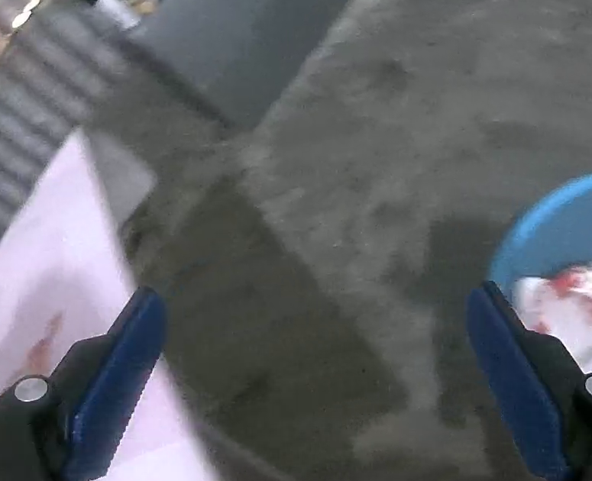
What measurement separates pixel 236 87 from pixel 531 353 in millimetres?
1181

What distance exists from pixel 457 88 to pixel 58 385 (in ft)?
3.14

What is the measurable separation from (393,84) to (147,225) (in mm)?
844

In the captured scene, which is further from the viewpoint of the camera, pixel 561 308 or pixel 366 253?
pixel 366 253

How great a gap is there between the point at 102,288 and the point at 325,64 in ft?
3.35

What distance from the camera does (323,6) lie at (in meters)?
1.21

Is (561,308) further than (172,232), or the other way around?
(172,232)

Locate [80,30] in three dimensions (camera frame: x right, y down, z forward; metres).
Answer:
(-1.210, -1.111, 2.227)

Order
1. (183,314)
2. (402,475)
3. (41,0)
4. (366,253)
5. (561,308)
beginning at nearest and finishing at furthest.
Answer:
1. (561,308)
2. (402,475)
3. (366,253)
4. (183,314)
5. (41,0)

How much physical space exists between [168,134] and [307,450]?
1.23 meters

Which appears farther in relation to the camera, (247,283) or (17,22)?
(17,22)

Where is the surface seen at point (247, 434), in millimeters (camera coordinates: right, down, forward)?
(-93, 365, 834)

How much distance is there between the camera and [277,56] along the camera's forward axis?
1.20 metres

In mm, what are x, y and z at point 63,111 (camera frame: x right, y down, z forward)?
(-1341, -694, 2403)

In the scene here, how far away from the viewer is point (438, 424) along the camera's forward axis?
63.8cm

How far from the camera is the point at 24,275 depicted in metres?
0.48

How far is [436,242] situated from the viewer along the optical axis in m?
0.78

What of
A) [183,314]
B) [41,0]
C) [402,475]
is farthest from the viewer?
[41,0]

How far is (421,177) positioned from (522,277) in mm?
423

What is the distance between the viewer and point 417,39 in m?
1.03

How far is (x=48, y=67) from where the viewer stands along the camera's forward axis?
2.25m

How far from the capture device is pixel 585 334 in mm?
437

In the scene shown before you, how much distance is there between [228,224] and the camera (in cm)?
114.5
